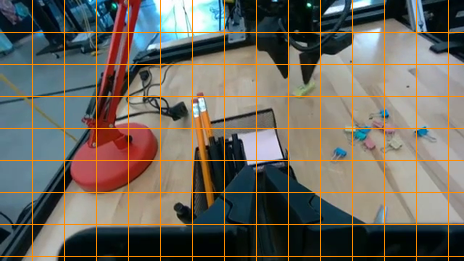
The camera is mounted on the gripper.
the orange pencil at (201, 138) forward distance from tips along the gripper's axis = 128 mm
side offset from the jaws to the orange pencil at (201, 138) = 43 mm to the left
